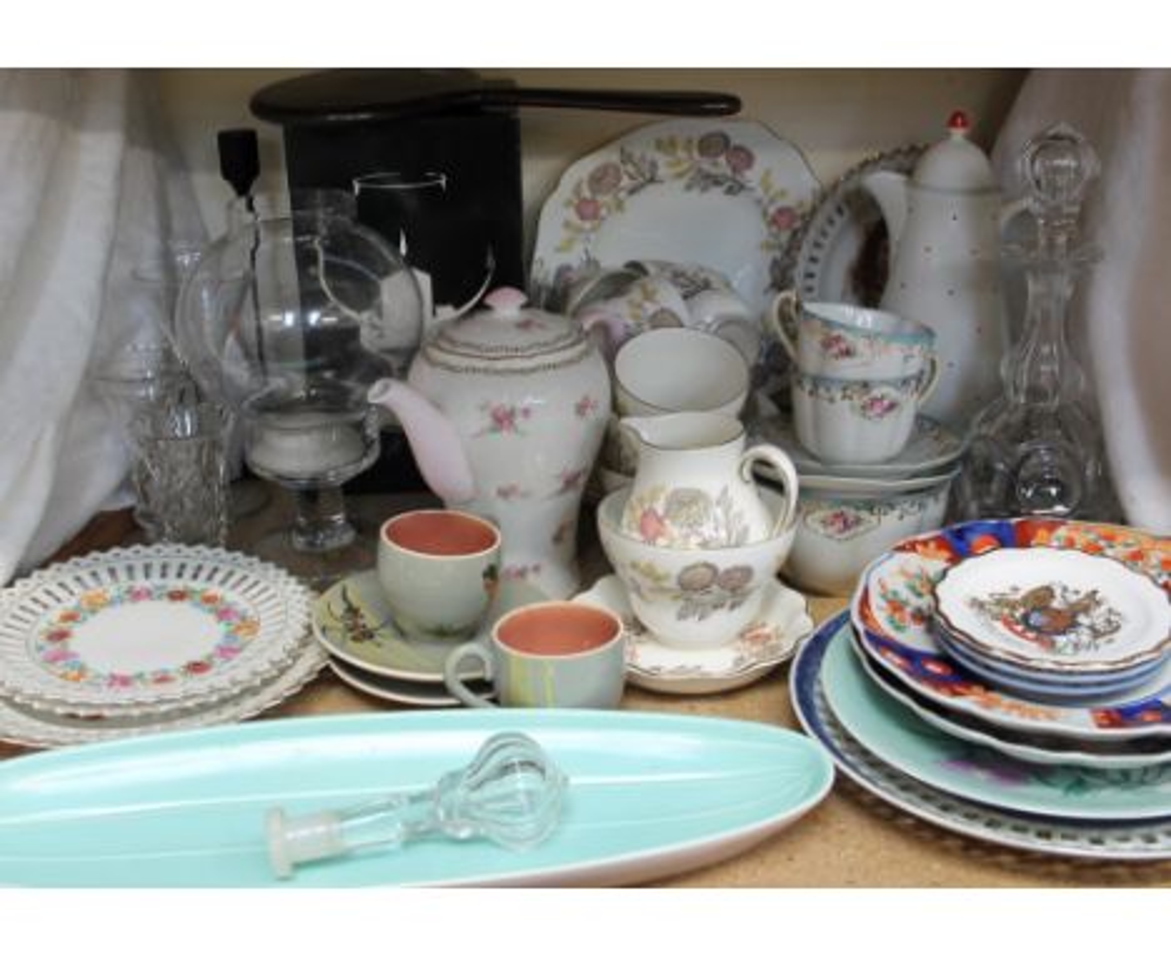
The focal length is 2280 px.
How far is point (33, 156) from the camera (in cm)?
139.1
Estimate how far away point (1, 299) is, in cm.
140.2
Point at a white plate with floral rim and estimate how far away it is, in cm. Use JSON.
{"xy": [679, 206], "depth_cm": 162.1}
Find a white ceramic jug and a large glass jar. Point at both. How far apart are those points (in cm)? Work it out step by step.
White ceramic jug: pixel (949, 266), depth ≈ 150.4 cm
Large glass jar: pixel (304, 356), depth ≈ 149.6 cm
Difference in the image plane ≈ 42.9 cm
Depth difference = 150.4 - 149.6 = 0.8 cm
Total distance = sqrt(difference in the image plane^2 + depth difference^2) = sqrt(42.9^2 + 0.8^2) = 42.9 cm
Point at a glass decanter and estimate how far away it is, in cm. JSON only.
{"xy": [1044, 369], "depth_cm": 146.9}
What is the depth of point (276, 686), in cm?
134.5
